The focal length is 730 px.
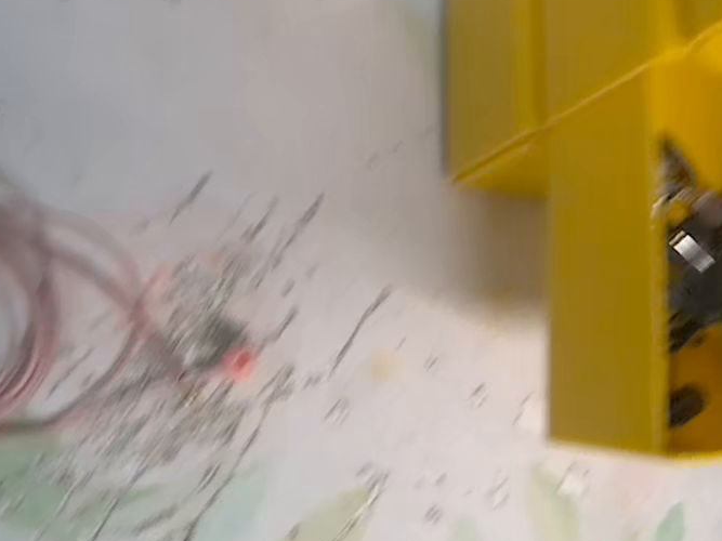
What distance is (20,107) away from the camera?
26.4 cm

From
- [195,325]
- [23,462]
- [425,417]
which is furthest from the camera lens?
[425,417]

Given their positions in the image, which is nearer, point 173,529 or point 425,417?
point 173,529

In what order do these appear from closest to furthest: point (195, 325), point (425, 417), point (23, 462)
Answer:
point (23, 462), point (195, 325), point (425, 417)

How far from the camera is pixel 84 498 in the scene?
0.26 meters

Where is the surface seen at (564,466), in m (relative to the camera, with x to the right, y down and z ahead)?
(0.092, 0.082, 0.324)

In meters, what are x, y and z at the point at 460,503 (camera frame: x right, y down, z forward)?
(0.043, 0.087, 0.304)

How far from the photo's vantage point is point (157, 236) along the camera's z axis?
27.5 cm

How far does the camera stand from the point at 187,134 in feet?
0.92

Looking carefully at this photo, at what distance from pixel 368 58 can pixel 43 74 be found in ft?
0.38

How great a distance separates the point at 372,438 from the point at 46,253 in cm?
12.8

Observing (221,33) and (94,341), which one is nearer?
(94,341)

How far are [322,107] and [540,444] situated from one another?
0.17 meters

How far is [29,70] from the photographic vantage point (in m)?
0.27

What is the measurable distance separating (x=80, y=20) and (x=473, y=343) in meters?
0.19

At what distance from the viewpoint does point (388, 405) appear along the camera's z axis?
0.30 m

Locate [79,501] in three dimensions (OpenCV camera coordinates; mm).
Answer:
(-82, 64, 260)

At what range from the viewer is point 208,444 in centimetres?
27.4

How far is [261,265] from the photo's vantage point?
286 mm

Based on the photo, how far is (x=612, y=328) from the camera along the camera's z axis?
21.7cm

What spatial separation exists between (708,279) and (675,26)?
0.331ft

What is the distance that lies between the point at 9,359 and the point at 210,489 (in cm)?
7.4
